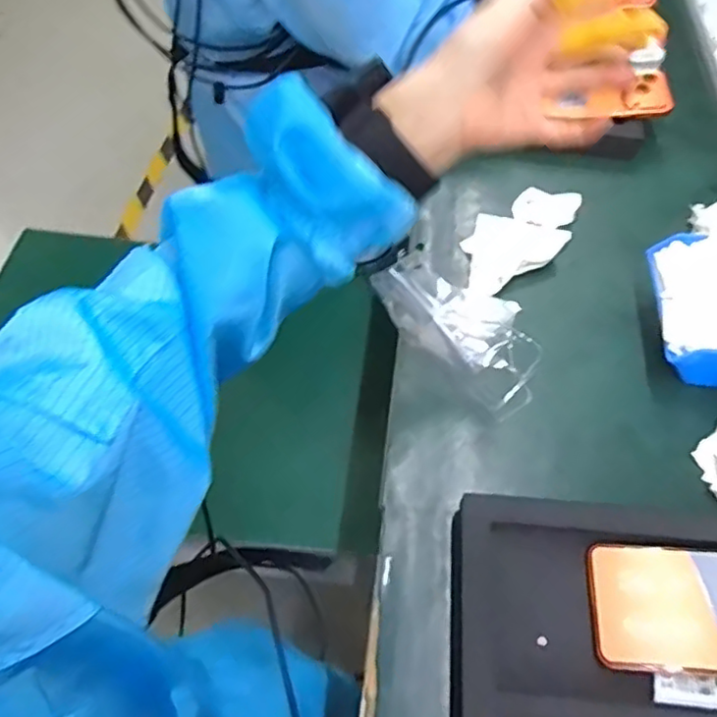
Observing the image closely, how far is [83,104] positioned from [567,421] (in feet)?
6.173

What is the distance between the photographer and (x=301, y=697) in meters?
0.545

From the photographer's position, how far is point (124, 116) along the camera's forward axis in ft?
6.352

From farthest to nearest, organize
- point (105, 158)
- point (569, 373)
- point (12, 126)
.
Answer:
point (105, 158) > point (12, 126) > point (569, 373)

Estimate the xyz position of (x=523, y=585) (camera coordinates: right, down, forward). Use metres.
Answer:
(0.112, 0.152, 0.437)

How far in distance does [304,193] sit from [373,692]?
0.316 metres

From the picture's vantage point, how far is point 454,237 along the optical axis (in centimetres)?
60.5

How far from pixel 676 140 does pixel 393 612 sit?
22.58 inches

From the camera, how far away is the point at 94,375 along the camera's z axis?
285 mm

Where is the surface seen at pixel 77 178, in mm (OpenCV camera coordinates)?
(-919, -594, 2049)

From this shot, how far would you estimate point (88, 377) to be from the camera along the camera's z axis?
283 mm

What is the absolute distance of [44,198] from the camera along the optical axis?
2.008m

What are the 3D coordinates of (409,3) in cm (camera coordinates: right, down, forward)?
(5.1, -35.7, 60.1)

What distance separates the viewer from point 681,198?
63.0cm

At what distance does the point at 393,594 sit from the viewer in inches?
17.52

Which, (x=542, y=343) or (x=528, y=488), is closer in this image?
(x=528, y=488)

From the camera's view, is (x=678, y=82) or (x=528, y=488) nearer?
(x=528, y=488)

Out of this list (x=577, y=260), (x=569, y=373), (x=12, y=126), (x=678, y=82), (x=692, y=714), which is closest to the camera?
(x=692, y=714)

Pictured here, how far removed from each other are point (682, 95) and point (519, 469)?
50.8cm

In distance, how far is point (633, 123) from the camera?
647 millimetres

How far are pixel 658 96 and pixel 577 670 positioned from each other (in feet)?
1.891

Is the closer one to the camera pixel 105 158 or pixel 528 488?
pixel 528 488

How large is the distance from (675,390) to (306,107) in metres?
0.393
